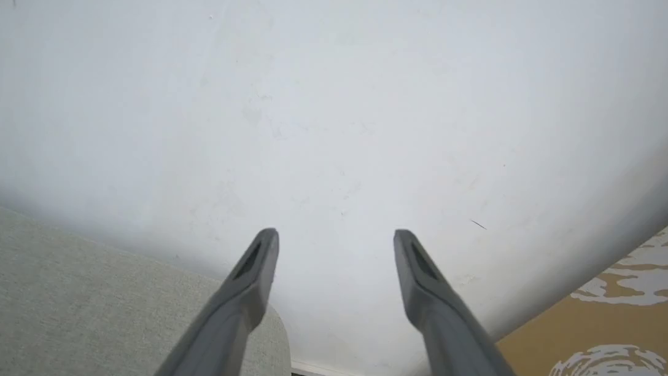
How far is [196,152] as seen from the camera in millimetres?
406

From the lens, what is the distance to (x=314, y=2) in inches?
12.80

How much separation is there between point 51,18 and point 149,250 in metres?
0.34

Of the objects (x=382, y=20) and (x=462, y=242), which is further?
(x=462, y=242)

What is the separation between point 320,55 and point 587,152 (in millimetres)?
423

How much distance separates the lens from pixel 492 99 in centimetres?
39.5

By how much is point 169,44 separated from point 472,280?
2.001ft

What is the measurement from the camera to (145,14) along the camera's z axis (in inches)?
12.45

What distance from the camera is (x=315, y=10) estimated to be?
32.9 centimetres

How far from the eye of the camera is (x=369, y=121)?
40.0 centimetres

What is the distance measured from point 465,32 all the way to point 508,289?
505 millimetres

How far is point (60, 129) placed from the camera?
0.38m

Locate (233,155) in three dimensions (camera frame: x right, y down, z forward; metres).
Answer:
(-0.136, -0.044, 0.412)

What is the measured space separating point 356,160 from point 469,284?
1.182 feet

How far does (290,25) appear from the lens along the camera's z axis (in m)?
0.33

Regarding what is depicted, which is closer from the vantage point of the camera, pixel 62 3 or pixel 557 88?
pixel 62 3

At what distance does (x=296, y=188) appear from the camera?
0.45 metres

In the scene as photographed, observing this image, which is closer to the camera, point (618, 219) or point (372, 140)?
point (372, 140)

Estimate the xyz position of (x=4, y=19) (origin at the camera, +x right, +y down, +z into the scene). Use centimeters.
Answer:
(-34.6, -17.8, 30.4)

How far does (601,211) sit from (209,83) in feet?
2.15

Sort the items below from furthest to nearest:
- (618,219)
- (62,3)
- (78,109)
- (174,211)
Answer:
1. (618,219)
2. (174,211)
3. (78,109)
4. (62,3)

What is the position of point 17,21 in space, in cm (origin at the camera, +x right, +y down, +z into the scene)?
(-33.3, -17.6, 30.7)

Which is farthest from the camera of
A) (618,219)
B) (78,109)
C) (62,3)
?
(618,219)
